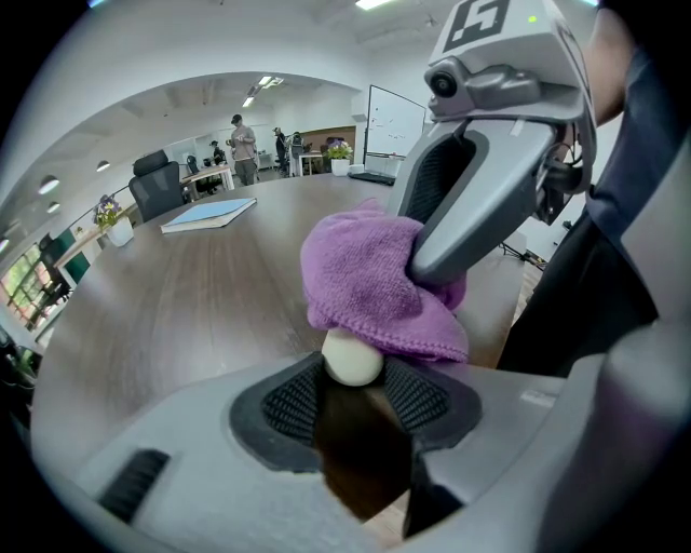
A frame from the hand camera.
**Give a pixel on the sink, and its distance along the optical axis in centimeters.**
Sink not visible

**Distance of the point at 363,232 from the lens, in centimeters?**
9.1

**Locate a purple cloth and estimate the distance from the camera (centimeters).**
371,286, 8.3 centimeters

